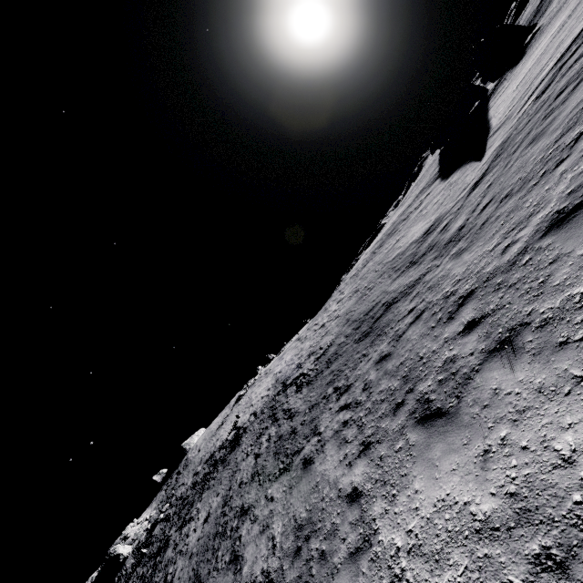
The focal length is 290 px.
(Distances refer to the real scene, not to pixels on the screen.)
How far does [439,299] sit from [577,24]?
15393 millimetres

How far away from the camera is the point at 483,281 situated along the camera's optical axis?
6188 mm

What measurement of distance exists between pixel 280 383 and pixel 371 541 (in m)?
20.7

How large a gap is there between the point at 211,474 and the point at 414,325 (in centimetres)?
2458

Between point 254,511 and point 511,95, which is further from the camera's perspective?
point 511,95

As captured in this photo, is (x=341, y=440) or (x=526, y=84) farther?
(x=526, y=84)

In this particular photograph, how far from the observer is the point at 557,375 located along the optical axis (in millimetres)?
3311

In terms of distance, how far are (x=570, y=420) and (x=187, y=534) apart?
22942 millimetres

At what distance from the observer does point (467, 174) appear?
15.4m

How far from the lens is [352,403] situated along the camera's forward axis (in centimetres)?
934

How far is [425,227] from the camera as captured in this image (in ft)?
54.0

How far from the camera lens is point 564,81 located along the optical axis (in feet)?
31.2

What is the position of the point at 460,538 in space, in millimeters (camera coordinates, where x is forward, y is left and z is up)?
(3158, -1831, -2680)

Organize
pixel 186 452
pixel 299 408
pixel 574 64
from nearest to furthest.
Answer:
pixel 574 64 → pixel 299 408 → pixel 186 452

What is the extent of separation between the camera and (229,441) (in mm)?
28469

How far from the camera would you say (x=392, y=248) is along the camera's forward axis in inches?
859

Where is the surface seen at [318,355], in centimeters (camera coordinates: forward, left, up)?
(1884, -174, -415)

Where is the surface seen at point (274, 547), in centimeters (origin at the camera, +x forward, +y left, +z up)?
(790, 46, -695)

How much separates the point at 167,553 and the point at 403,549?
2411cm

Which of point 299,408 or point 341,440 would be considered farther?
point 299,408

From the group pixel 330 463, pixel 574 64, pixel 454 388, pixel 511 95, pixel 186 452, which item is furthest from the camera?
pixel 186 452

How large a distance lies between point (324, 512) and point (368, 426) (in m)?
2.11

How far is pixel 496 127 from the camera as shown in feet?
52.6
